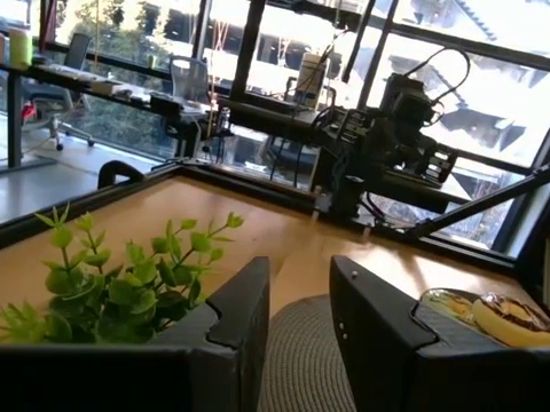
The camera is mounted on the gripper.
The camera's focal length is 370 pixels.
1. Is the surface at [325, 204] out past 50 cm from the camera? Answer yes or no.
Yes
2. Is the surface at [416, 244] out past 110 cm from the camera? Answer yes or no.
No
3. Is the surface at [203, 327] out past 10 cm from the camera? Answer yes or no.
No
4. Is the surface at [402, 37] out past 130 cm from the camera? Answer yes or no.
Yes
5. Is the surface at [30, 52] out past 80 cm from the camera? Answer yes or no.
Yes
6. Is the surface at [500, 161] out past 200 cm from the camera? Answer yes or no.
Yes
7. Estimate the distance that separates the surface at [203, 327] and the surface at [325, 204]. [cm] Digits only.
72.5
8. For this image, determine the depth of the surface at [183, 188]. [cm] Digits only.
74.0
